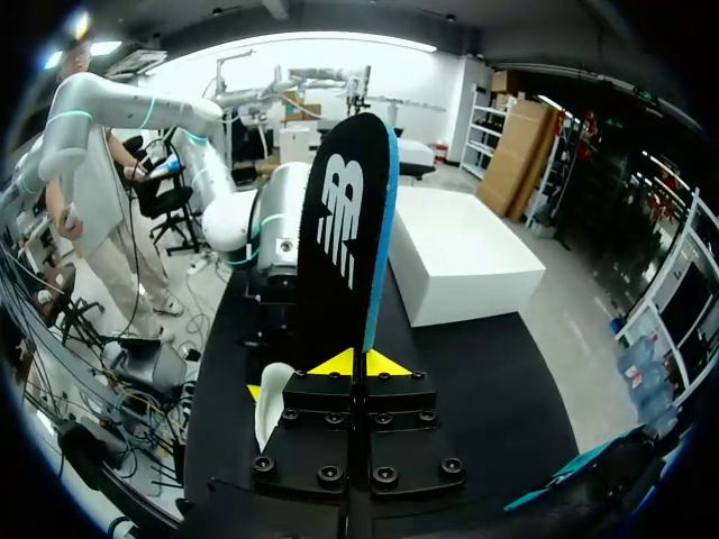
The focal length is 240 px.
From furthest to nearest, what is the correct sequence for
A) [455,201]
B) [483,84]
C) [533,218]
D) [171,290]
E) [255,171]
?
[483,84], [533,218], [255,171], [171,290], [455,201]

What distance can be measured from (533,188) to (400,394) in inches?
135.50

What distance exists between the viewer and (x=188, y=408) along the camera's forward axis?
0.671m

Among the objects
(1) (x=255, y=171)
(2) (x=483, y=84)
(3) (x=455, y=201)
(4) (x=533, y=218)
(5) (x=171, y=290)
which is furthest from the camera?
(2) (x=483, y=84)

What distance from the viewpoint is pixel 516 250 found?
44.8 centimetres

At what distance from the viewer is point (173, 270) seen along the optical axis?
60.03 inches

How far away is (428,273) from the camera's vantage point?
36.8 centimetres

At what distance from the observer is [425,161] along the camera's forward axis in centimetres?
145.4

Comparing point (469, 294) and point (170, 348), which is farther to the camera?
point (170, 348)

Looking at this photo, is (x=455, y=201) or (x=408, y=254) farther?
(x=455, y=201)

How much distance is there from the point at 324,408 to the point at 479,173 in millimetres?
4836

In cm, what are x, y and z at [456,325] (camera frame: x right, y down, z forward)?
(20.5, 12.9, 46.4)

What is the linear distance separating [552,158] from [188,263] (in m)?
4.089

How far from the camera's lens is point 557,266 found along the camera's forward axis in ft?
6.738

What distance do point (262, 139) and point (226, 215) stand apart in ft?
13.653

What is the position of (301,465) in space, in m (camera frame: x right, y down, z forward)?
(-0.017, 0.058, 0.049)

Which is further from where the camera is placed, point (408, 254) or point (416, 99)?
point (416, 99)

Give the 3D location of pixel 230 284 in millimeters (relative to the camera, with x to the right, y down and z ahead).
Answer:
(-302, 48, 498)

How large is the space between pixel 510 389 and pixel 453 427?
148 millimetres

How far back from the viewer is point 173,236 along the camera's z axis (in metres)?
1.875

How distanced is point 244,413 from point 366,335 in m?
0.325

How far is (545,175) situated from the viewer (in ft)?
7.345

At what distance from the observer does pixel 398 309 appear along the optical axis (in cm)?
49.0
